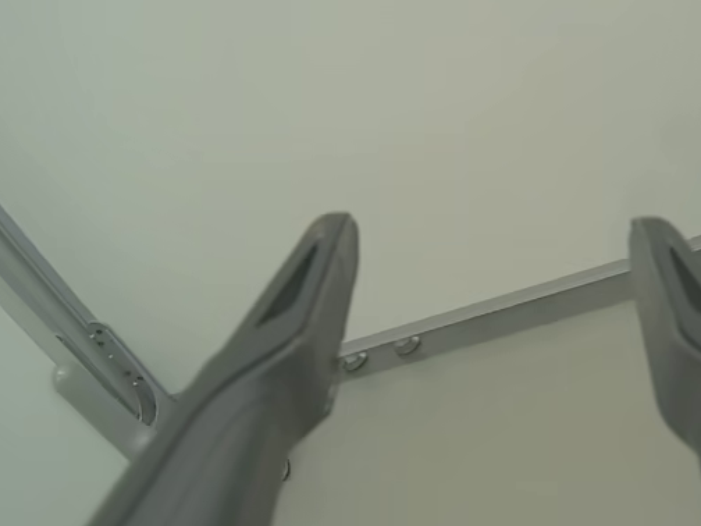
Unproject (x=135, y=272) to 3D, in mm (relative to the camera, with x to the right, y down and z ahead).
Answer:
(-267, 9, 932)

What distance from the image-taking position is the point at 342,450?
886mm

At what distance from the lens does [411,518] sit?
0.742 m

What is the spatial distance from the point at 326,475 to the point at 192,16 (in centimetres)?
54.9

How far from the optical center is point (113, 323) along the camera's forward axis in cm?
99.6

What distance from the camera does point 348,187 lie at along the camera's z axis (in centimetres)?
78.7

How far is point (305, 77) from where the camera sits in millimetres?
718

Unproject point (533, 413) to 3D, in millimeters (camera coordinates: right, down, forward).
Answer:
(206, 170, 758)

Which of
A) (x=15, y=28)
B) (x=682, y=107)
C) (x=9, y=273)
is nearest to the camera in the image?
(x=682, y=107)

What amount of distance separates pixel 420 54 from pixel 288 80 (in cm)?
14.6

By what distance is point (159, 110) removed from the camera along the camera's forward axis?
30.82 inches

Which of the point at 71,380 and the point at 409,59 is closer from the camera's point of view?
the point at 409,59

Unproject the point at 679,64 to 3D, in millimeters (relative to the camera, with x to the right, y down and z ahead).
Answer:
(327, -195, 616)

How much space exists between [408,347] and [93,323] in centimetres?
42.2

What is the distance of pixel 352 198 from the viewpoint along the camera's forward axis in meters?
0.793

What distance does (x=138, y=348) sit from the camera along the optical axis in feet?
3.336

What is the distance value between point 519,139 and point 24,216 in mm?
622

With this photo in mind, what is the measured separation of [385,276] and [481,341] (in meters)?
0.162

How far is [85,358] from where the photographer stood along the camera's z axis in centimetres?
93.2

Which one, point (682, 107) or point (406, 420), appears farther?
point (406, 420)

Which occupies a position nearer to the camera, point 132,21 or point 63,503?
point 132,21

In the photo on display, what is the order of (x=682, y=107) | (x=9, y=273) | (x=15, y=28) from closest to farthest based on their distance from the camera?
(x=682, y=107) → (x=15, y=28) → (x=9, y=273)

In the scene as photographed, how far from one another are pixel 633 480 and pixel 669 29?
1.421 ft
